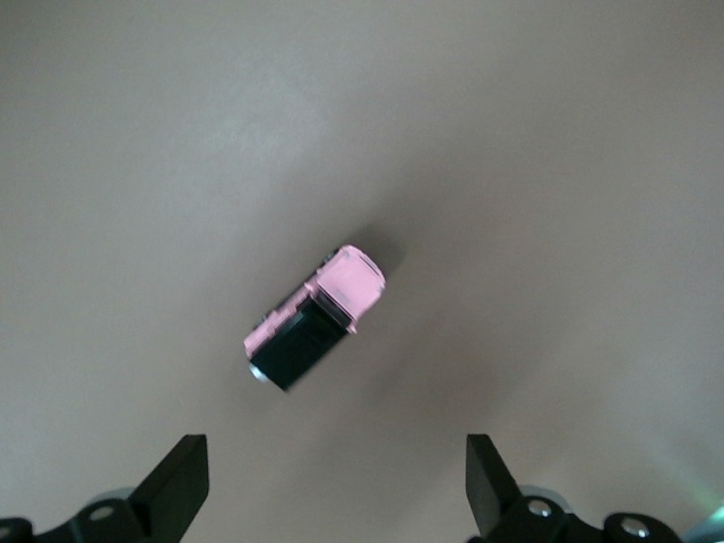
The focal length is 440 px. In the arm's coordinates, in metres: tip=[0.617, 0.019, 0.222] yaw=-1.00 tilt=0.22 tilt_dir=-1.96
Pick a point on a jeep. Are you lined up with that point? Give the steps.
Jeep: at (318, 318)
Going straight down, the gripper lands at: (320, 292)
Gap right in the picture ~ -0.003 m
Gap up in the picture ~ -0.017 m
Picture right, in the arm's axes = (cos(yaw), sin(yaw)) = (cos(-1.00), sin(-1.00)) = (0.540, -0.841)
Picture up, in the arm's axes = (-sin(yaw), cos(yaw)) = (0.841, 0.540)
Move = gap right * picture right + gap up * picture up = -0.003 * (0.540, -0.841) + (-0.017) * (0.841, 0.540) = (-0.016, -0.007) m
Goal = tip + move = (0.617, 0.019) + (-0.016, -0.007) = (0.601, 0.012) m
Length of the move = sqrt((-0.016)**2 + (-0.007)**2) = 0.017 m
Lined up (within 0.02 m)? 0.017 < 0.02, so yes
